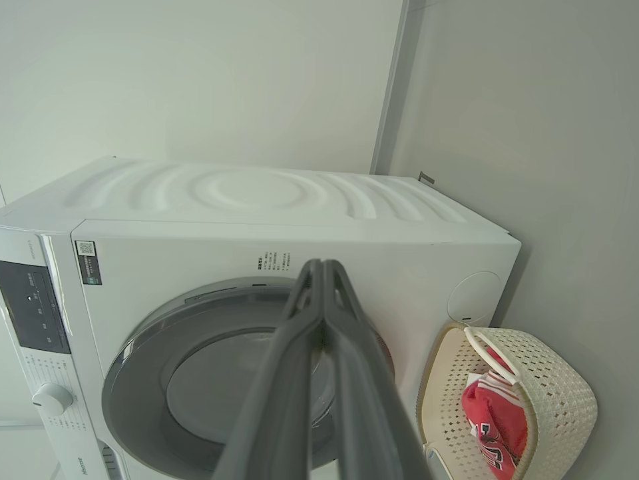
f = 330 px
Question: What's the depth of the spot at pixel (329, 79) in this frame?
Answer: Depth: 32.9 in.

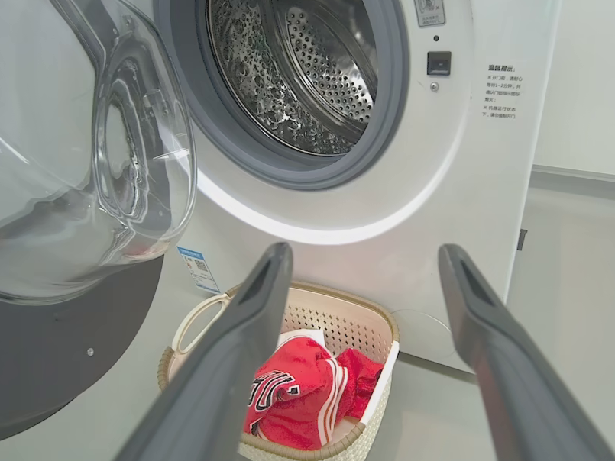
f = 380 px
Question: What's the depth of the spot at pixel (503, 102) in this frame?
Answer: Depth: 11.3 in.

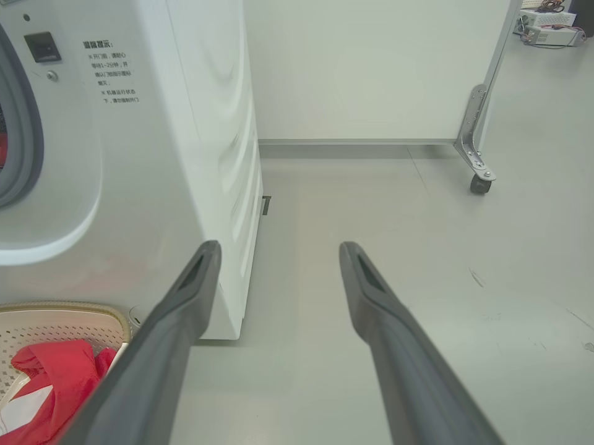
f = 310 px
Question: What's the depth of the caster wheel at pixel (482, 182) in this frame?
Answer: Depth: 30.9 in.

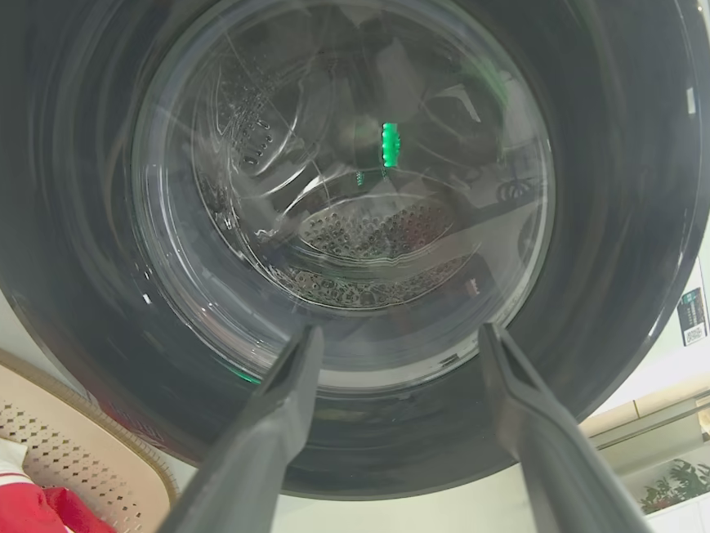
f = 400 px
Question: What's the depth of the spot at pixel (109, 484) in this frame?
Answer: Depth: 15.3 in.

